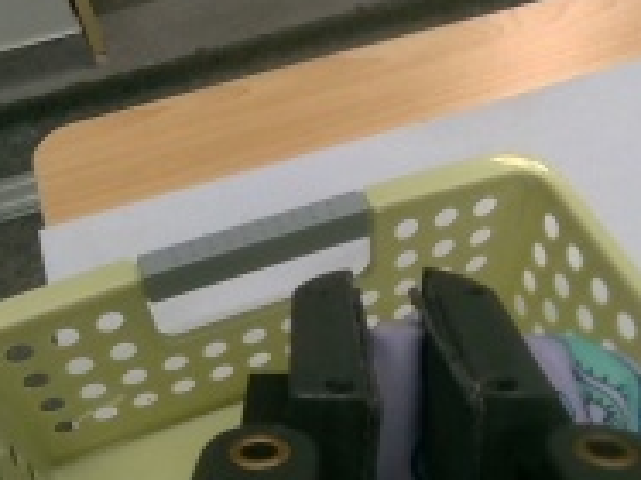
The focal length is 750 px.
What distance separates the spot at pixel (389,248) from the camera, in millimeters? 266 mm
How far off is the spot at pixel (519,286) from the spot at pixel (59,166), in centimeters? 26.2 cm
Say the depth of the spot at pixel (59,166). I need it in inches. 16.4 in
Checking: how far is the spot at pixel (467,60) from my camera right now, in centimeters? 46.2 cm
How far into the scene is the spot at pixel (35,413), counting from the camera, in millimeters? 254 mm
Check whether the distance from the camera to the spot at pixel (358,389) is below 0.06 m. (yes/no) no
